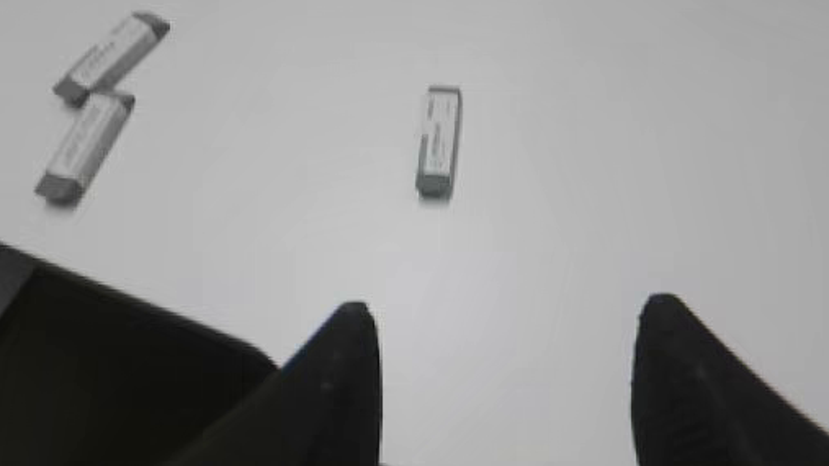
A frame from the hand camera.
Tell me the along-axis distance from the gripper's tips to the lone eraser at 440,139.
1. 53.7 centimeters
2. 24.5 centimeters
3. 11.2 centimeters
2.
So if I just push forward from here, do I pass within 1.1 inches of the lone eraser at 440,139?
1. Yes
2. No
2.
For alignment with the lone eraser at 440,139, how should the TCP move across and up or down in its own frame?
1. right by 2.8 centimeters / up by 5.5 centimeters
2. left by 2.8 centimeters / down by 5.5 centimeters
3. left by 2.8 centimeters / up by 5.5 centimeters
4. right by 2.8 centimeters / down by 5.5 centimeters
2.
